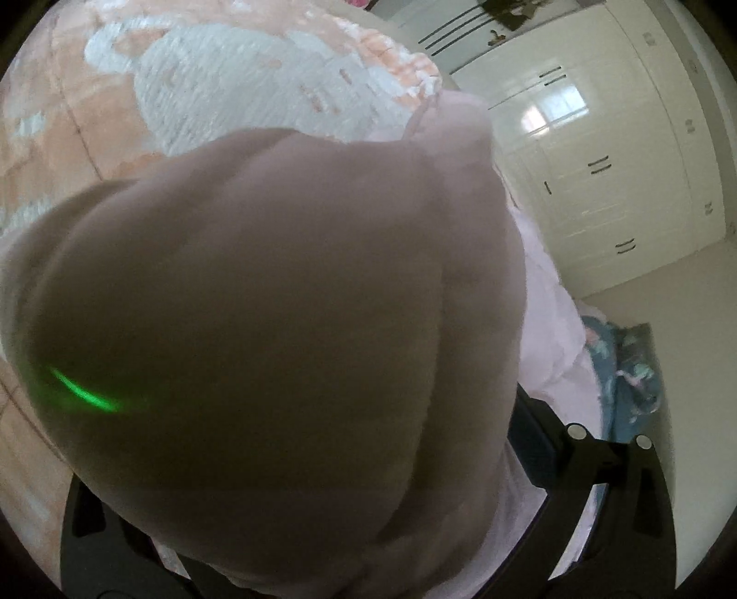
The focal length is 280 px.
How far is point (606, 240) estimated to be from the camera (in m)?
1.869

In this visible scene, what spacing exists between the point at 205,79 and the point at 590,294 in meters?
3.166

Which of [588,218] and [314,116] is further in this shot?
[588,218]

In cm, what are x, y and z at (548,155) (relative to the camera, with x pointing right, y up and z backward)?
(146.9, 112.1, -176.2)

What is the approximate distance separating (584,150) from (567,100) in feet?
1.426

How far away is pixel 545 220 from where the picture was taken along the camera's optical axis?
82.58 inches

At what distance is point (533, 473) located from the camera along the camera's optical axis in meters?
0.062

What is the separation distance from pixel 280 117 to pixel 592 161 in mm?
2542

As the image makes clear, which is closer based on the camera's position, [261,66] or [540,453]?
[540,453]

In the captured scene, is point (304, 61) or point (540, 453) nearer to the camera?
point (540, 453)

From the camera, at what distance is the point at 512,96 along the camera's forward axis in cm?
160.5

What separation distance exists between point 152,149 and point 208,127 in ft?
0.126

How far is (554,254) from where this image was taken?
7.291 feet

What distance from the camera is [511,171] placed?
200.5cm

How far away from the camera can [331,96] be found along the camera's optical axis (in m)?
0.213

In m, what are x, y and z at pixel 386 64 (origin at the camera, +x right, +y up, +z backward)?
(0.027, 0.336, -0.316)

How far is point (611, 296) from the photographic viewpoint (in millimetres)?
2014
